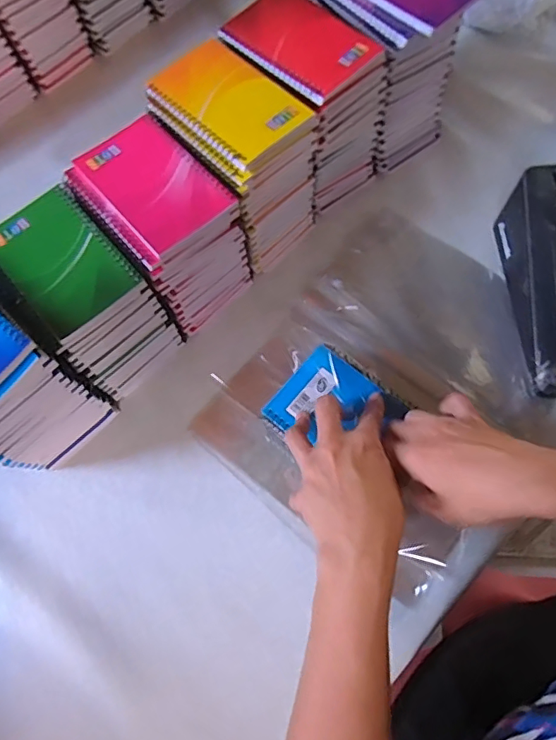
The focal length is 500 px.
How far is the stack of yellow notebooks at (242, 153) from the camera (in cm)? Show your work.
Edge pixels: (192, 50), (307, 232)
True span ≈ 21.4 cm
Apparent span = √((307 − 192)² + (232 − 50)²) = 215 px
Distance from the camera = focal length × true span / apparent span = 500 × 21.4 / 215 = 49.8 cm
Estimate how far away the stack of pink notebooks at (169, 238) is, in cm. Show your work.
Edge pixels: (109, 138), (234, 297)
True span ≈ 19.6 cm
Apparent span = √((234 − 109)² + (297 − 138)²) = 202 px
Distance from the camera = focal length × true span / apparent span = 500 × 19.6 / 202 = 48.5 cm
